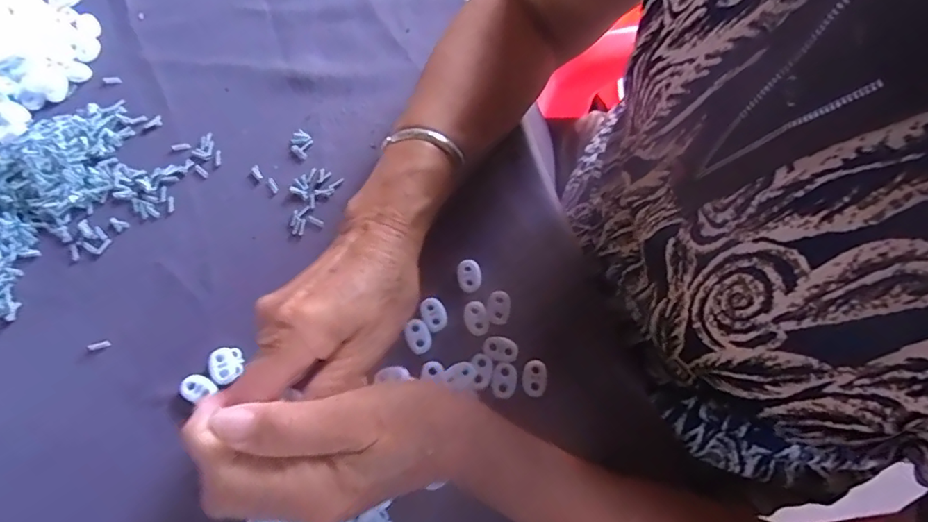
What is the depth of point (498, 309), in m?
0.345
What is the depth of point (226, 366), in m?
0.328
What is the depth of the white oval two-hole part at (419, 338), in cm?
34.0
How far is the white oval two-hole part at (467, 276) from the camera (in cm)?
35.4
